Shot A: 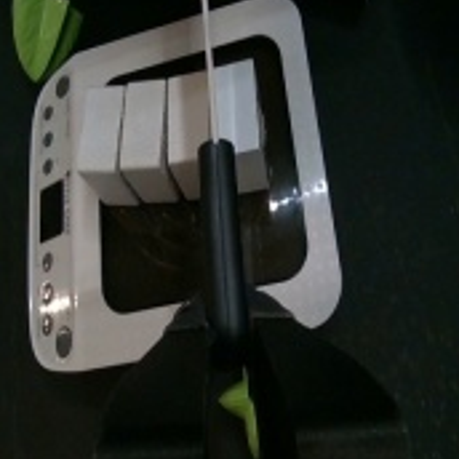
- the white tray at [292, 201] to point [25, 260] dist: 17.5 cm
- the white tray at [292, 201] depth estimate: 22.6 cm
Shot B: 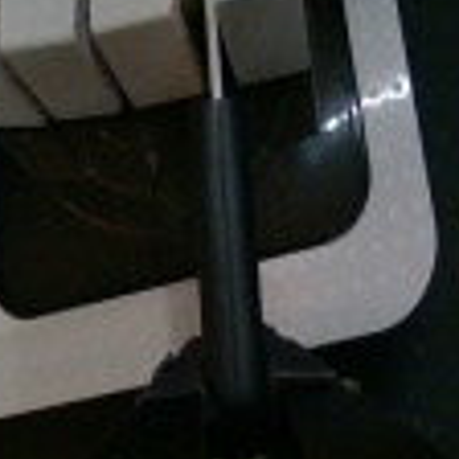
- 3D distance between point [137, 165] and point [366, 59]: 7.0 cm
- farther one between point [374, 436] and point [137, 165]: point [137, 165]
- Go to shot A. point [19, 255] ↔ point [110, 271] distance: 7.9 cm
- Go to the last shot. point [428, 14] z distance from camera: 20.7 cm
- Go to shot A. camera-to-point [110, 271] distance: 23.6 cm
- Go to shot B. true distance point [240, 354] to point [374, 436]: 3.1 cm
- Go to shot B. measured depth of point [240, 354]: 11.7 cm
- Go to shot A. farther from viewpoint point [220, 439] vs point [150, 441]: point [220, 439]
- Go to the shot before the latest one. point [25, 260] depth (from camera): 26.9 cm
